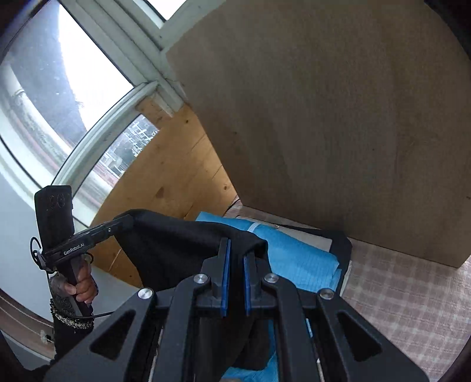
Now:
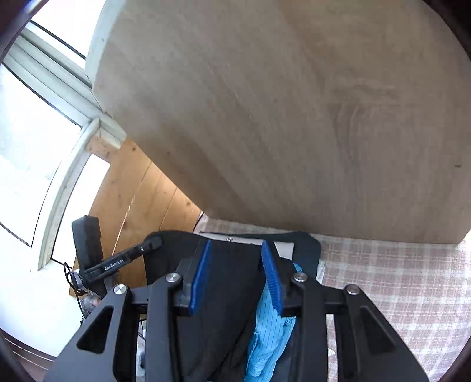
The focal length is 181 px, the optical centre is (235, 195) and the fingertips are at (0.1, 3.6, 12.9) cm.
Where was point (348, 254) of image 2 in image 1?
[372, 259]
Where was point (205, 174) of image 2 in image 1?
[265, 160]
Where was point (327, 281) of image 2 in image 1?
[350, 279]
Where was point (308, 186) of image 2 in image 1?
[360, 191]
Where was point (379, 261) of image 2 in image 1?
[395, 268]
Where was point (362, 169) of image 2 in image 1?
[405, 187]
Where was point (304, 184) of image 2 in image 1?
[357, 189]
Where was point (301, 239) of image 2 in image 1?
[337, 239]
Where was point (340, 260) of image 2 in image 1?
[365, 262]
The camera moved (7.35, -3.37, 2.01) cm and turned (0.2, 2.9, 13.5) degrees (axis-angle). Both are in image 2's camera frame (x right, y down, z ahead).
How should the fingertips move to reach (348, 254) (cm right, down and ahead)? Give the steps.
Match in image 1: (372, 259)
Lens distortion: too large to triangulate
Estimated depth ≈ 21.8 cm
Right of the camera ≈ 16.5 cm
Down from the camera ≈ 8.7 cm
From the fingertips = (right, down, depth) - fingertips = (16.5, 8.7, 21.8) - (0.1, 3.6, 12.9) = (16.4, 5.1, 8.9) cm
Between the fingers? no
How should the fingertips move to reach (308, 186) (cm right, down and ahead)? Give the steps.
Match in image 1: (360, 191)
Lens distortion: too large to triangulate
Estimated depth ≈ 20.3 cm
Right of the camera ≈ 8.6 cm
Down from the camera ≈ -1.1 cm
From the fingertips = (right, down, depth) - fingertips = (8.6, -1.1, 20.3) - (0.1, 3.6, 12.9) = (8.5, -4.7, 7.4) cm
Between the fingers? no
